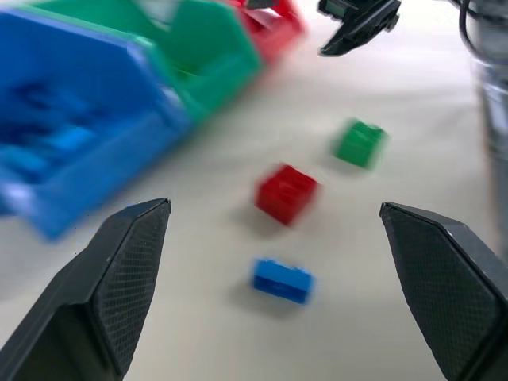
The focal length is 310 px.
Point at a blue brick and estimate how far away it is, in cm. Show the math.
Location: (283, 279)
Edges: (253, 270), (311, 290)
Size in the image = √((311 − 253)² + (290 − 270)²) = 61 px
Actual size ≈ 3.1 cm
Depth = focal length × actual size ÷ size in the image = 310 × 3.1 ÷ 61 = 15.8 cm
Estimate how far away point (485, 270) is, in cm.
6.1
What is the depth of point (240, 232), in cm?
19.8
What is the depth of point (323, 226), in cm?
20.3
